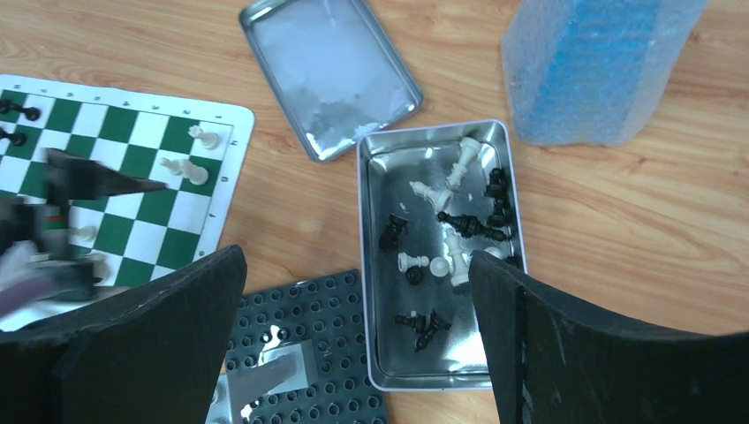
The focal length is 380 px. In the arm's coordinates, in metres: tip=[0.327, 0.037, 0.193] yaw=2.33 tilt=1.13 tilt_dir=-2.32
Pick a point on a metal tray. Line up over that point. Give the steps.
Metal tray: pixel (347, 90)
Going straight down, the gripper lands at: (392, 282)
Offset right in the image ≈ -0.039 m
Offset up in the image ≈ 0.181 m
Image right, in the arm's axes = (cos(yaw), sin(yaw)) = (cos(2.33), sin(2.33)) = (-0.688, 0.725)
Image up, in the arm's axes = (-sin(yaw), cos(yaw)) = (-0.725, -0.688)
Move = offset right × image right + offset up × image up = -0.039 × (-0.688, 0.725) + 0.181 × (-0.725, -0.688) = (-0.104, -0.153) m
New position = tip + move = (0.327, 0.037) + (-0.104, -0.153) = (0.223, -0.116) m
Length of the move = √((-0.104)² + (-0.153)²) = 0.185 m
Lined up already (within 0.02 m)? 0.185 ≥ 0.02, so no
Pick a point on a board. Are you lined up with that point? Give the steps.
Board: pixel (120, 127)
Going straight down, the gripper lands at: (392, 282)
Offset right in the image ≈ -0.284 m
Offset up in the image ≈ 0.162 m
Image right, in the arm's axes = (cos(yaw), sin(yaw)) = (cos(2.33), sin(2.33)) = (-0.688, 0.725)
Image up, in the arm's axes = (-sin(yaw), cos(yaw)) = (-0.725, -0.688)
Move = offset right × image right + offset up × image up = -0.284 × (-0.688, 0.725) + 0.162 × (-0.725, -0.688) = (0.078, -0.317) m
New position = tip + move = (0.327, 0.037) + (0.078, -0.317) = (0.405, -0.280) m
Length of the move = √(0.078² + (-0.317)²) = 0.326 m
Lined up (within 0.02 m)? 0.326 ≥ 0.02, so no
